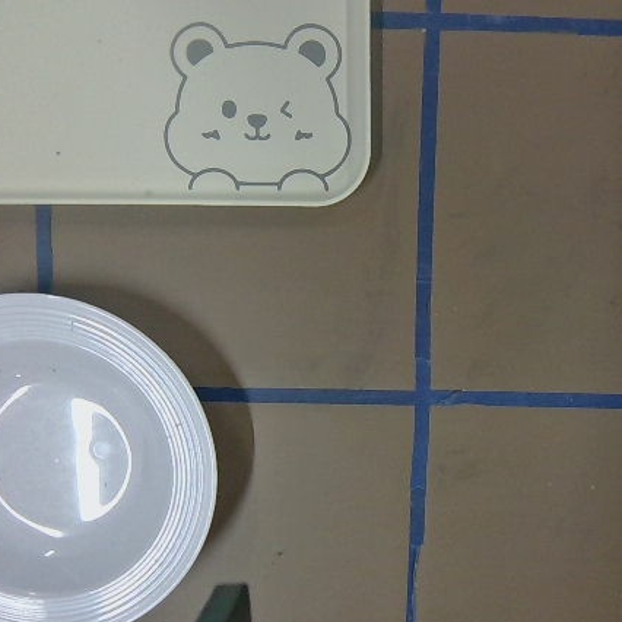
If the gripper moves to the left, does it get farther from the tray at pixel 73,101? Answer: No.
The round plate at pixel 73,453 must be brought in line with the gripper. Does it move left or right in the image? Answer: Right.
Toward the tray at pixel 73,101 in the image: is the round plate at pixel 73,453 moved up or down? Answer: Up.
